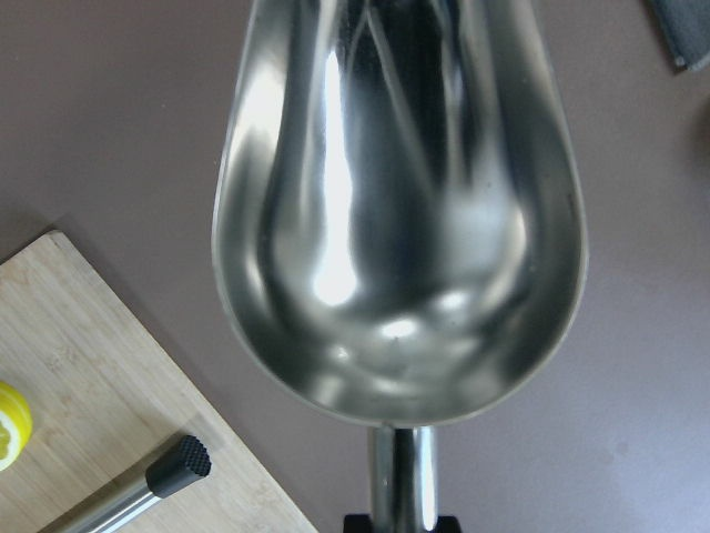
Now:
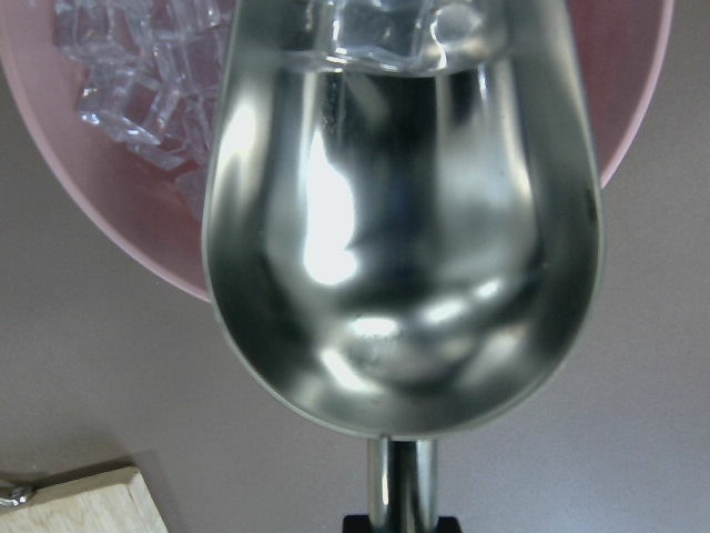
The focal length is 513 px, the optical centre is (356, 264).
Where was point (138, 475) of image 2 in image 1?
[59, 232]
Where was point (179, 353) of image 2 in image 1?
[54, 112]
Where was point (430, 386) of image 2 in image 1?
moved
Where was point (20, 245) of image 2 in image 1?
out of view
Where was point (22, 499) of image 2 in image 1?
out of view
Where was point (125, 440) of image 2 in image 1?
[42, 208]
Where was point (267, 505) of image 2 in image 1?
[183, 233]
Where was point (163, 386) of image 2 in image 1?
[53, 148]
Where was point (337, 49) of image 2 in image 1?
out of view
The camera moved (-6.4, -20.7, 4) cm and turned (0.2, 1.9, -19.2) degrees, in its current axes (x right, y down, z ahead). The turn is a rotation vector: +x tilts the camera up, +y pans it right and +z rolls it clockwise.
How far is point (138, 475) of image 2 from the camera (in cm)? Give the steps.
Same point in image 1: (59, 232)
Lens distortion: small
Without the rotation = (59, 232) rotated by (-0.2, -1.9, 19.2) degrees = (64, 133)
Disparity in y = 133 - 475 = -342 px
Pixels from centre = 133 - 264 = -131 px
Depth = (focal length · move down - pixels from centre · move ahead) / disparity = (513 · (-20.7) - (-131) · 4) / (-342) = (-10619.1 - (-524)) / (-342) = -10095.1 / (-342) = 29.5 cm
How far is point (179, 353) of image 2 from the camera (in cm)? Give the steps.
Same point in image 1: (54, 112)
Lens distortion: small
Without the rotation = (54, 112) rotated by (-0.2, -1.9, 19.2) degrees = (100, 16)
Disparity in y = 16 - 353 = -337 px
Pixels from centre = 16 - 264 = -248 px
Depth = (focal length · move down - pixels from centre · move ahead) / disparity = (513 · (-20.7) - (-248) · 4) / (-337) = (-10619.1 - (-992)) / (-337) = -9627.1 / (-337) = 28.6 cm
